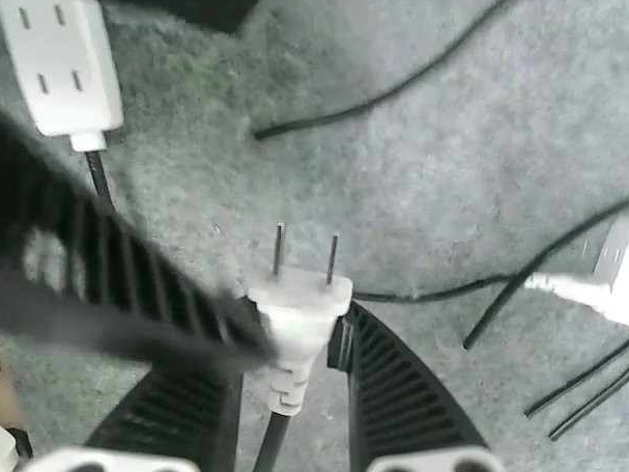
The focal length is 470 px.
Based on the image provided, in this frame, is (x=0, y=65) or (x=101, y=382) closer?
(x=0, y=65)

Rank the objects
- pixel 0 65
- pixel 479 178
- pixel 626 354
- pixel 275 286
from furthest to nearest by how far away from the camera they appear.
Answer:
pixel 626 354 → pixel 479 178 → pixel 0 65 → pixel 275 286

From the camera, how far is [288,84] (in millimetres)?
199

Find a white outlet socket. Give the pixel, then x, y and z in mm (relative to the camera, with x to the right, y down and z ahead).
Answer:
(59, 62), at (-91, -62, 171)

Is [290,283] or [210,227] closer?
[290,283]

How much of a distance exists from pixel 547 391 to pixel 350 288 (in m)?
0.223

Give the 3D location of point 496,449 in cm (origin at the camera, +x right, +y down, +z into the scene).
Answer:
(11.4, 13.4, 29.0)

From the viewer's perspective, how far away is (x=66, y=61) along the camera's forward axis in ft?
0.562

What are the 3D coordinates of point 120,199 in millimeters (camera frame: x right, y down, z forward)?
(-87, -16, 212)

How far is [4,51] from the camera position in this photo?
0.187 meters

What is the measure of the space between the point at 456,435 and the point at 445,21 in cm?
16.8

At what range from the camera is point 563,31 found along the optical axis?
7.84 inches

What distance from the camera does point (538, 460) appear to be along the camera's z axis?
0.297m

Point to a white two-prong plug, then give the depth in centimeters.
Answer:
[298,306], 10.6 centimeters

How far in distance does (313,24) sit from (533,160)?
0.119 m

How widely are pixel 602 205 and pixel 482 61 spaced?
0.099 m

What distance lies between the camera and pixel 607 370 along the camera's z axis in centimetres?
27.2

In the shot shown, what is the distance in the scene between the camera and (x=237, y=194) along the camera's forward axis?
0.216 meters

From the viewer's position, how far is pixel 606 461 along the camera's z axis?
0.992 feet
